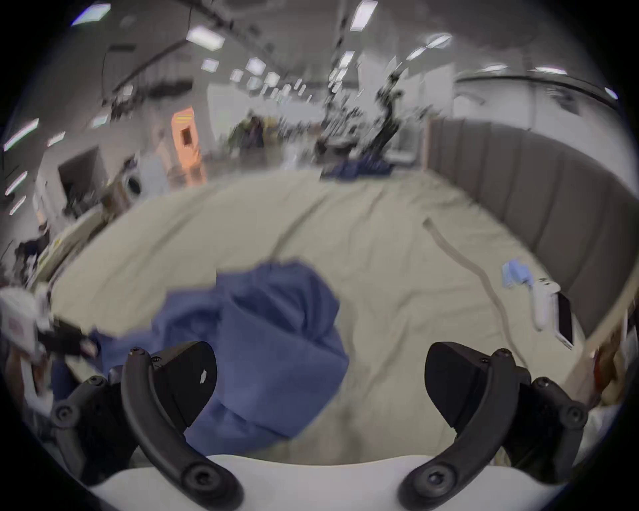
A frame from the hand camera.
(1) Which is at a greater distance from the camera, the spot at (307, 231) or the spot at (413, 210)?
Solution: The spot at (413, 210)
(2) Which is at a greater distance from the camera, the spot at (204, 141) or the spot at (331, 145)?
Solution: The spot at (204, 141)
(3) Which is at a greater distance from the camera, the spot at (316, 153) or the spot at (153, 254)?
Solution: The spot at (316, 153)
(4) Where along the depth axis is the spot at (468, 230), counting from the camera? Use m.
Solution: Approx. 0.408 meters
